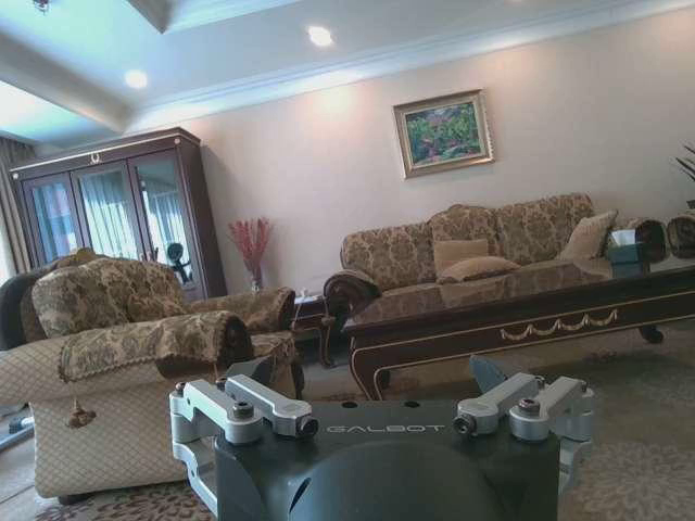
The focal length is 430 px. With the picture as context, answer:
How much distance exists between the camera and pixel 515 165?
3.732 meters

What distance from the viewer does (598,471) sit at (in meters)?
1.291

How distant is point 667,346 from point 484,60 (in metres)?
2.725

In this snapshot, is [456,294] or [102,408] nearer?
[102,408]

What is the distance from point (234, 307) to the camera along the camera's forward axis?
2.456 m

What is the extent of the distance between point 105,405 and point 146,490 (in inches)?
15.59

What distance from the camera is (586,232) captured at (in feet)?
9.999

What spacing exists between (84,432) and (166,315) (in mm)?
593

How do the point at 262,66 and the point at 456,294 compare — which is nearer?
the point at 456,294

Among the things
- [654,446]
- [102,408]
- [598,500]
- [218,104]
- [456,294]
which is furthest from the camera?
[218,104]

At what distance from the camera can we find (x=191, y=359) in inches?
57.85

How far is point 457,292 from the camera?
212.9cm

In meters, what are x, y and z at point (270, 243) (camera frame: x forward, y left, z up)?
(3.921, 0.715, 0.207)

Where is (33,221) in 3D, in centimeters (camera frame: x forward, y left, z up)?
(372.6, 277.6, 39.0)

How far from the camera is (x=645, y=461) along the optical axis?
129.8 cm

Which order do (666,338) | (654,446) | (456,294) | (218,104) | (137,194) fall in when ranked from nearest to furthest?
(654,446)
(456,294)
(666,338)
(137,194)
(218,104)

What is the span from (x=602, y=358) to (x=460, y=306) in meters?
1.128

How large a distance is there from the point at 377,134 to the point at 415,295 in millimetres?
2033

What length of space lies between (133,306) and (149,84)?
2494 mm

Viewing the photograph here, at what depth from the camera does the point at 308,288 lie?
390.2 cm

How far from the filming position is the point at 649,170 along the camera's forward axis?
363.1cm

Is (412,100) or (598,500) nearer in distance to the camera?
(598,500)

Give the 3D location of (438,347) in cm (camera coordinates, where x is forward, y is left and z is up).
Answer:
(171.7, -35.7, -32.8)
